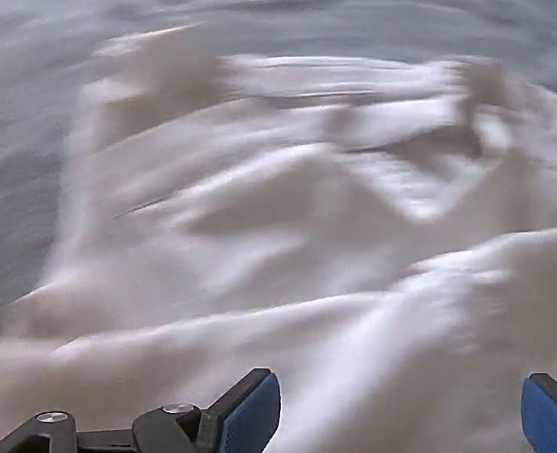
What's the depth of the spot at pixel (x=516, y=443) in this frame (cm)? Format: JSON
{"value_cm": 22.2}
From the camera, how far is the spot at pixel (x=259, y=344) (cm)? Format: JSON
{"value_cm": 24.6}
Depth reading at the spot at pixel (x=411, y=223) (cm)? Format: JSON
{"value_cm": 30.0}
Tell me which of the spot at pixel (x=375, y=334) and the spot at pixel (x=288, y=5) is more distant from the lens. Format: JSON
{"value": "spot at pixel (x=288, y=5)"}
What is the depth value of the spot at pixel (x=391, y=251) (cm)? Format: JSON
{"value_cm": 28.6}
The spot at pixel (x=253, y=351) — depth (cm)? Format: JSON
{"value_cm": 24.3}
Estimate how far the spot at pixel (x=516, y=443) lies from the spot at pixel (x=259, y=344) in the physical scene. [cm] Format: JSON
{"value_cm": 12.0}
